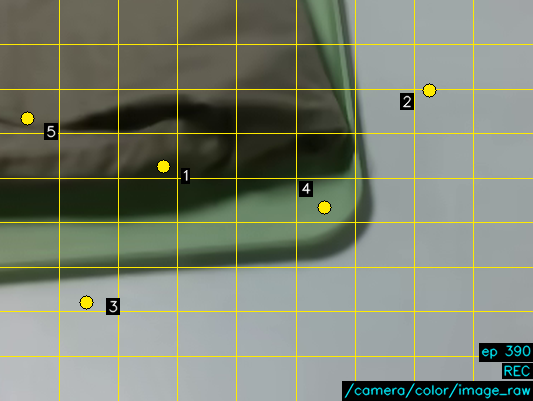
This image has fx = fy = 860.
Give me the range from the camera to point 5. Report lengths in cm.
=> It's roughly 42.5 cm from the lens.
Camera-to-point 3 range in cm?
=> 41.2 cm.
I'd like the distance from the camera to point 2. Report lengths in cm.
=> It's 46.9 cm away.
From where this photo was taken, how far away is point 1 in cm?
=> It's roughly 41.7 cm from the lens.
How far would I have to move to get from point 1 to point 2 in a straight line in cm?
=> 15.5 cm or so.
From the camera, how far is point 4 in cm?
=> 42.7 cm from the camera.
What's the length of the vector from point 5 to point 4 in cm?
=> Around 15.0 cm, point to point.
